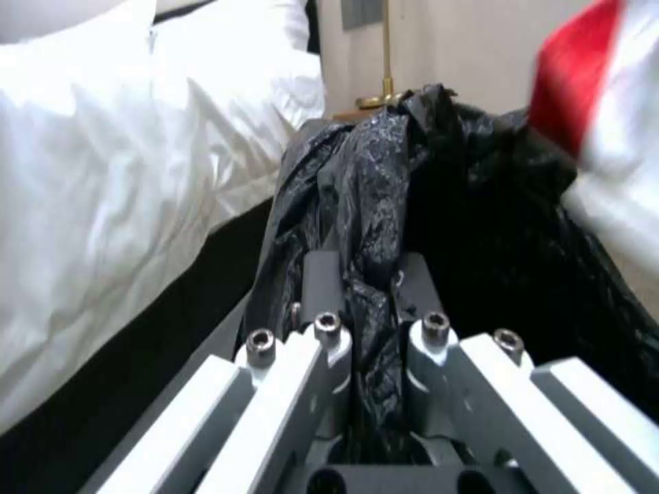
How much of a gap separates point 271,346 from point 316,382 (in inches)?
0.59

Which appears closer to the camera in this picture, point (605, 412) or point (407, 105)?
point (605, 412)

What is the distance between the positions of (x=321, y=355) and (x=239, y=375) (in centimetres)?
2.0

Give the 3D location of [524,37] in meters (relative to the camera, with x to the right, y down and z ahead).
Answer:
(0.697, -0.560, 1.178)

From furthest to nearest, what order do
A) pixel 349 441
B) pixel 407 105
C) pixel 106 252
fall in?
pixel 106 252 → pixel 407 105 → pixel 349 441

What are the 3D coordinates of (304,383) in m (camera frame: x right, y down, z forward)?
(-0.005, 0.023, 0.075)

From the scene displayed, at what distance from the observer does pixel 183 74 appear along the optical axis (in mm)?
520

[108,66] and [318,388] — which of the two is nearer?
[318,388]

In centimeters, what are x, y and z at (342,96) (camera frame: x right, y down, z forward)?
(5.7, -47.7, 140.9)

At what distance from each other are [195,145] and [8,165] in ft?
0.79

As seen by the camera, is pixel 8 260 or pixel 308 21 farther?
pixel 308 21

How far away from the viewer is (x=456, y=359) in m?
0.08

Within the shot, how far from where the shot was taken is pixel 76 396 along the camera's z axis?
0.37 meters

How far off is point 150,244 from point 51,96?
5.76 inches

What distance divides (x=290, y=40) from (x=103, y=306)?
3.387 ft

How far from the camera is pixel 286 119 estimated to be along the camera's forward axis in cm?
80.6

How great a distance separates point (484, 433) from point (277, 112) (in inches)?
30.97

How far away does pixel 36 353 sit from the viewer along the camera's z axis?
290 mm

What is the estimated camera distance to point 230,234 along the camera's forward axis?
69.0 cm

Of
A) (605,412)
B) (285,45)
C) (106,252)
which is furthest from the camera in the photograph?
(285,45)

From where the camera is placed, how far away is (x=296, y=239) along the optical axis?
14.3cm

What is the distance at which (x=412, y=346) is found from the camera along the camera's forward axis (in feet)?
0.29

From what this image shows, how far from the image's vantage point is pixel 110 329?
0.37 meters
